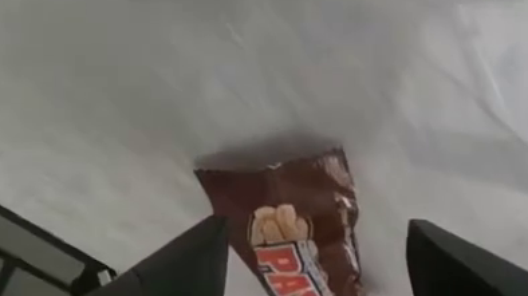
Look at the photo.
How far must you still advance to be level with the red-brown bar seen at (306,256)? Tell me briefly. 1.3 centimeters ahead.
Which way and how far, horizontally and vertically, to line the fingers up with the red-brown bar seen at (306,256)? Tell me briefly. That's 0.2 centimeters to the left and 1.5 centimeters down.
